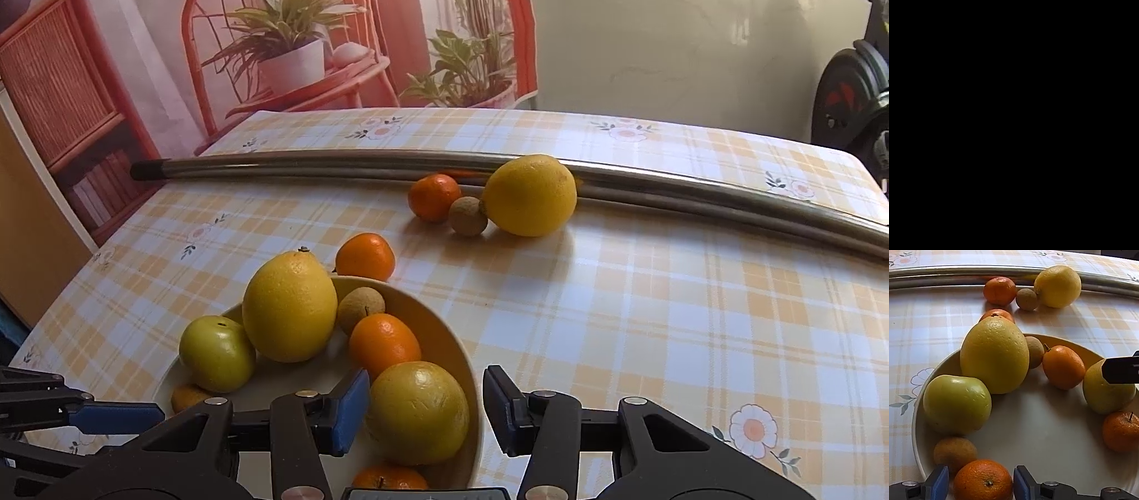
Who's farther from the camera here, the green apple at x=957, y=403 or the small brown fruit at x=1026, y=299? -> small brown fruit
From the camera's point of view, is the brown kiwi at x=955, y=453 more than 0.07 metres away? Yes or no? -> yes
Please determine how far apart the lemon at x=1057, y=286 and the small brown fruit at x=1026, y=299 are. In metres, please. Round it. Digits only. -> 0.04
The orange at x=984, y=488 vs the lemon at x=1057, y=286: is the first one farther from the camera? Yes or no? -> no
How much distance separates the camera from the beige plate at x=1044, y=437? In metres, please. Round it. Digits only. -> 0.22
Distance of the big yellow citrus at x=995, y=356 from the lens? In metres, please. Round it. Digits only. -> 0.20
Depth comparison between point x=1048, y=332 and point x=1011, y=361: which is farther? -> point x=1048, y=332
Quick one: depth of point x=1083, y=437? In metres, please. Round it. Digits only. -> 0.22
